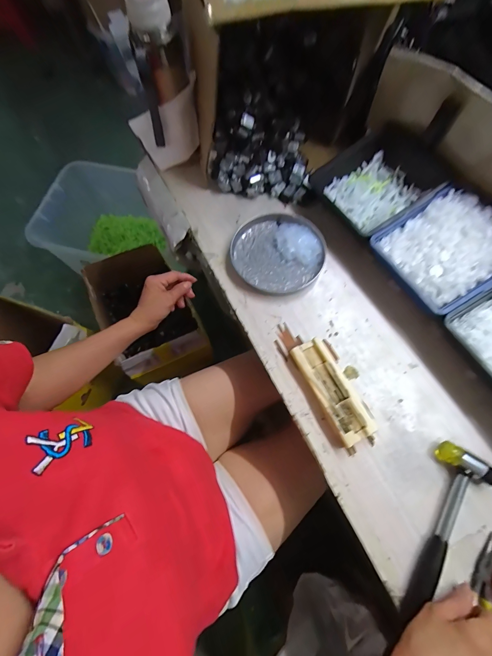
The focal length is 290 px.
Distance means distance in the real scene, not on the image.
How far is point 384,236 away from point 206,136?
0.307m

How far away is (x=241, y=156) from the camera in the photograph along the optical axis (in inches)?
20.41

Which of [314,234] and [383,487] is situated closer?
[383,487]

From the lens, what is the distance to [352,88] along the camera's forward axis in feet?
1.506

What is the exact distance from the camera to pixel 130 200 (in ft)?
4.201

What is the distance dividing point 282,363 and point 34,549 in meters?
0.308

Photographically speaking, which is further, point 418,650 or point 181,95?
point 181,95

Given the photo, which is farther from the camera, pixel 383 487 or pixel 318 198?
pixel 318 198

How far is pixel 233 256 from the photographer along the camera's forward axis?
1.556 feet

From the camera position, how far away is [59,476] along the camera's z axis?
222mm

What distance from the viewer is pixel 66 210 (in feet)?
3.955

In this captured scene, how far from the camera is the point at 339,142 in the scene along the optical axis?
55.5cm

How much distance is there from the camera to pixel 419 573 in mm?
321

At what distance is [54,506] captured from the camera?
0.207 metres

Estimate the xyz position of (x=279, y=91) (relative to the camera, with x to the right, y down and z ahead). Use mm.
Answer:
(62, -443, 552)

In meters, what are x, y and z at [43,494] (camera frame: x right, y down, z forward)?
(-0.142, 0.117, 0.206)

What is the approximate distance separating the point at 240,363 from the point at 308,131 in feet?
1.473

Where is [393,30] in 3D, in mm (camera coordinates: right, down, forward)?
(213, -431, 426)

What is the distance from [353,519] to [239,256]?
391 mm

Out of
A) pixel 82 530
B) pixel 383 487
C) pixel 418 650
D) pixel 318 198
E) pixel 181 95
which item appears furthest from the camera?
pixel 318 198

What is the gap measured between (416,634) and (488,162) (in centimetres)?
59.3

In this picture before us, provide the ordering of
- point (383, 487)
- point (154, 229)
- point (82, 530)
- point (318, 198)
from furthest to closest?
1. point (154, 229)
2. point (318, 198)
3. point (383, 487)
4. point (82, 530)

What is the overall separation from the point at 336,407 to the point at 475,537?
20.7 cm
